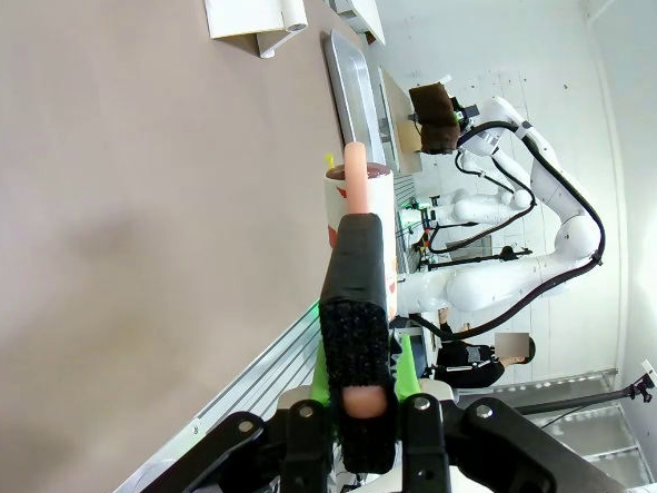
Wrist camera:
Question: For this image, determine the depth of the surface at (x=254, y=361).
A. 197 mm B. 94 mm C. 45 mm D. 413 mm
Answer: D

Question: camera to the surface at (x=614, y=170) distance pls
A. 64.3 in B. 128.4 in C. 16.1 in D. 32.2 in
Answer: B

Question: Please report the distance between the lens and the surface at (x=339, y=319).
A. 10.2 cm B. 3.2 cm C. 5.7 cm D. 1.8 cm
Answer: A

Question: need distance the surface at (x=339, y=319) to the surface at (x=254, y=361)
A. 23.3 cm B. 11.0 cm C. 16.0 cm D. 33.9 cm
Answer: D

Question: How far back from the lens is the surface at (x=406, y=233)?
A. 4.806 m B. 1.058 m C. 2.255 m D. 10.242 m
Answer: C

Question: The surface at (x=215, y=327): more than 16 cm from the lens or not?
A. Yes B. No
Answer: A

